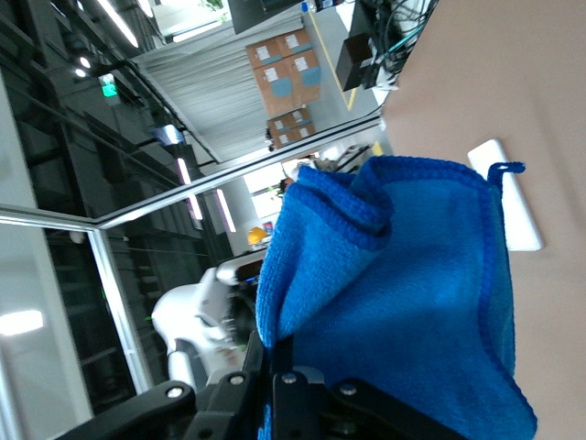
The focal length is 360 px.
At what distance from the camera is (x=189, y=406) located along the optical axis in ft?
0.351

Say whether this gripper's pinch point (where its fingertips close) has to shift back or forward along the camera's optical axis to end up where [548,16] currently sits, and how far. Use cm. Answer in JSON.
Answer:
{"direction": "forward", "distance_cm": 34.4}

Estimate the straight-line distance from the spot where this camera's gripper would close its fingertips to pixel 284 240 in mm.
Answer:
59

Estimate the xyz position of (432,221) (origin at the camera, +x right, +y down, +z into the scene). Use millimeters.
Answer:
(58, 0, 148)

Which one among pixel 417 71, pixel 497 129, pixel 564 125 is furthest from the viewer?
pixel 417 71

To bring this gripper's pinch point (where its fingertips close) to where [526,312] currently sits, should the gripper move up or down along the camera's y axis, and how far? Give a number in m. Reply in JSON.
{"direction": "down", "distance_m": 0.154}

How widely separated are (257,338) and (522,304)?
89.6 centimetres

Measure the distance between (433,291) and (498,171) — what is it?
59mm

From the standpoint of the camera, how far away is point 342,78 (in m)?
1.222

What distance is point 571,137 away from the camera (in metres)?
0.539

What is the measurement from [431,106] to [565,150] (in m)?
0.427

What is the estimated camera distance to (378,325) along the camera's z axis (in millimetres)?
145

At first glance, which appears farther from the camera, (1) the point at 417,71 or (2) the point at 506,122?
(1) the point at 417,71

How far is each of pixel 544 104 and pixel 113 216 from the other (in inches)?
53.48

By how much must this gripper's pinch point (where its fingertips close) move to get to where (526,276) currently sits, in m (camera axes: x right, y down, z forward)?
(0.525, 0.062, 0.616)

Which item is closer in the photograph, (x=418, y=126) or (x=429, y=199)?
(x=429, y=199)

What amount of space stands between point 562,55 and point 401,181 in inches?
21.37

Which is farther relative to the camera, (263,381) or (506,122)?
(506,122)

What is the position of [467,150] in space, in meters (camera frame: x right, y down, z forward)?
(0.411, -0.168, 0.840)

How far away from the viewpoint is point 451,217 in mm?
148

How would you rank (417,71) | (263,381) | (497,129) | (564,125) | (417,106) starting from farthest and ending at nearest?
1. (417,106)
2. (417,71)
3. (497,129)
4. (564,125)
5. (263,381)

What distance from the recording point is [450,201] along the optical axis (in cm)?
14.8

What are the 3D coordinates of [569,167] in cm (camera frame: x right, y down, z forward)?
(44.1, -8.7, 56.3)

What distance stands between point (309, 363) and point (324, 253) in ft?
0.155

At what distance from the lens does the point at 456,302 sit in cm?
14.6

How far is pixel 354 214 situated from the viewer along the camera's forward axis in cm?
13.1

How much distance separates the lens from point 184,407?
0.106 m
